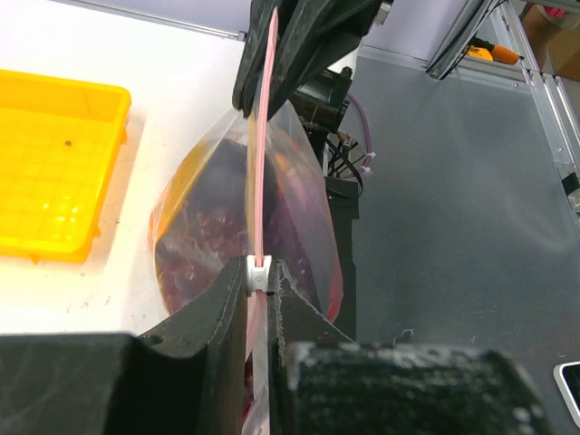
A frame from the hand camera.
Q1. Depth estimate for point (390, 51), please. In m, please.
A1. 0.784 m

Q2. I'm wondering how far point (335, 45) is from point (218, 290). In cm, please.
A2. 13.7 cm

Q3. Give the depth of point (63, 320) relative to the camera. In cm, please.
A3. 41.2 cm

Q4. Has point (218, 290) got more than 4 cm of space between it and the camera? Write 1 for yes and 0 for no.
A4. 1

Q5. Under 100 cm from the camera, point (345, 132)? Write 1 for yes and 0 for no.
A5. 1

